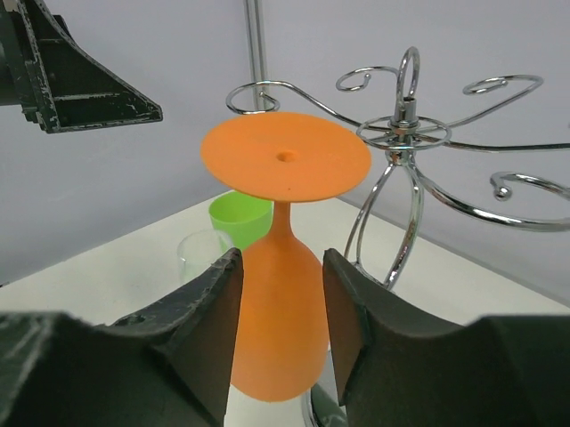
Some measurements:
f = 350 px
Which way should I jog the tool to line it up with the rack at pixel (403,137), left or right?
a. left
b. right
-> b
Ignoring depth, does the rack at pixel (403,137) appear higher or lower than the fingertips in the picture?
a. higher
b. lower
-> a
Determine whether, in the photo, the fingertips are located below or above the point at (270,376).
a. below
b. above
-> b
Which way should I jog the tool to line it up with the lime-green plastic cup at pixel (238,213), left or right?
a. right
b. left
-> b
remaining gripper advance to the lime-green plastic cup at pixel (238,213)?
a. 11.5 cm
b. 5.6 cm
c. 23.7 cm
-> c
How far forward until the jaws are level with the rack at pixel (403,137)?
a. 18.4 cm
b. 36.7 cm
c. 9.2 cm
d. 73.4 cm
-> c
